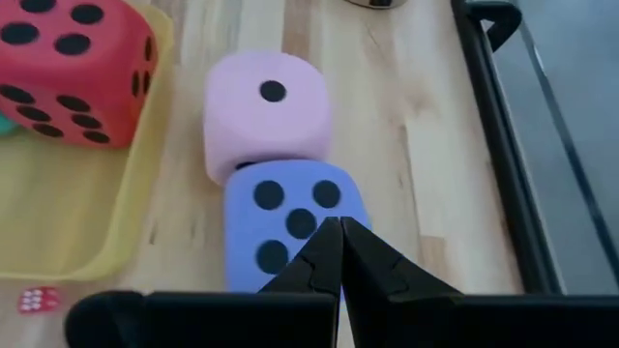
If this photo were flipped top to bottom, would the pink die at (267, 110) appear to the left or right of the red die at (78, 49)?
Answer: right
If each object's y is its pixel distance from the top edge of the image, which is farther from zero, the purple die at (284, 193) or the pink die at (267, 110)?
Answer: the purple die
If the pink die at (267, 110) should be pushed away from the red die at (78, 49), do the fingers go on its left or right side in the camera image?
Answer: left
